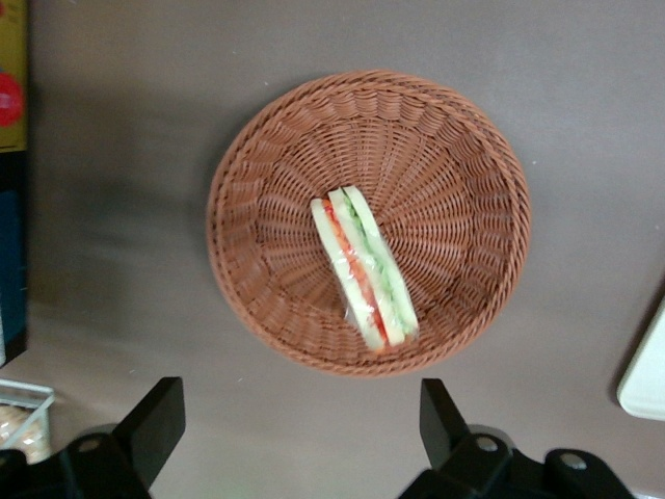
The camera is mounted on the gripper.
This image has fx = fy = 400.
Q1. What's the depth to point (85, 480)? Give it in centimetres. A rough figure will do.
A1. 9 centimetres

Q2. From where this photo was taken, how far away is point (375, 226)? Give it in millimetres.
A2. 362 millimetres

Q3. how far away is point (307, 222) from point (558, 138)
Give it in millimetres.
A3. 256 millimetres

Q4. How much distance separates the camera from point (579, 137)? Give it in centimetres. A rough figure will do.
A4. 38 centimetres

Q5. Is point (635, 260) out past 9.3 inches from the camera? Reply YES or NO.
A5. YES

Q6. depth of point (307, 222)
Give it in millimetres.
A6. 408 millimetres

